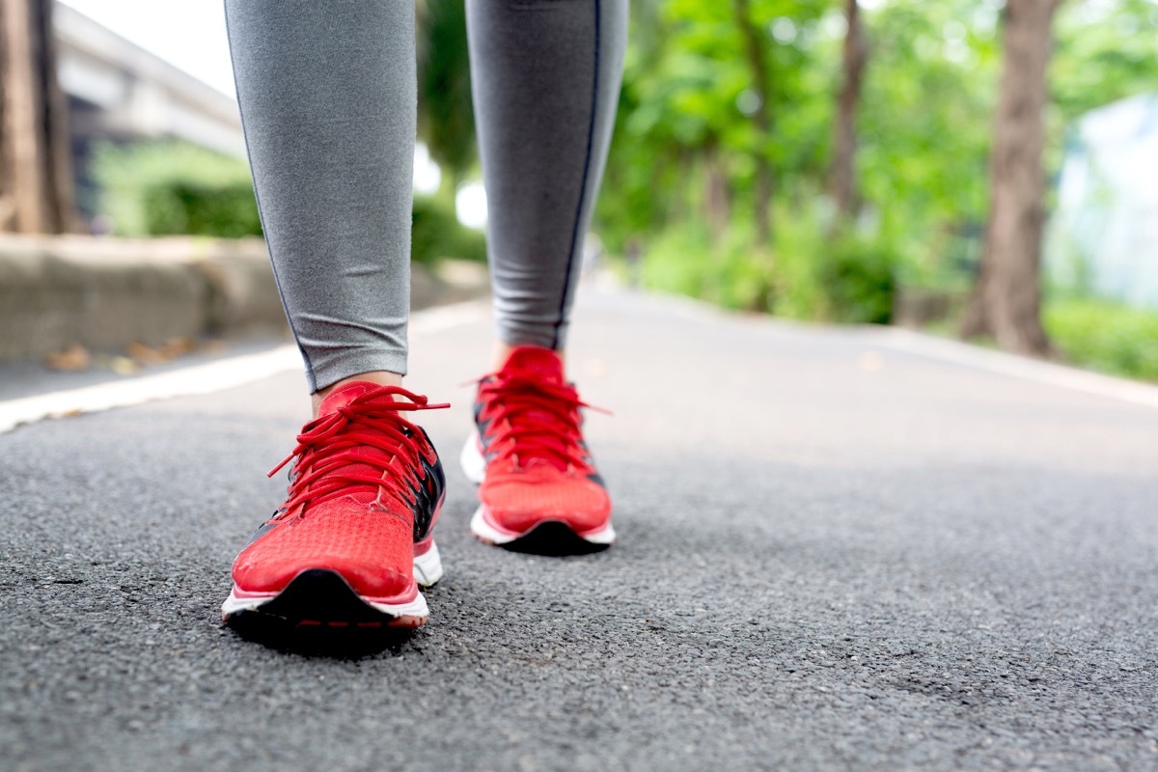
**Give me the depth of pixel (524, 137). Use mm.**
937 mm

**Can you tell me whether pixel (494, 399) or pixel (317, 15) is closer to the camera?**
pixel (317, 15)

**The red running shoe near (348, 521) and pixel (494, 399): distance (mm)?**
241 mm

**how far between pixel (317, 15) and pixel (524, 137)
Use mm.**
238 mm

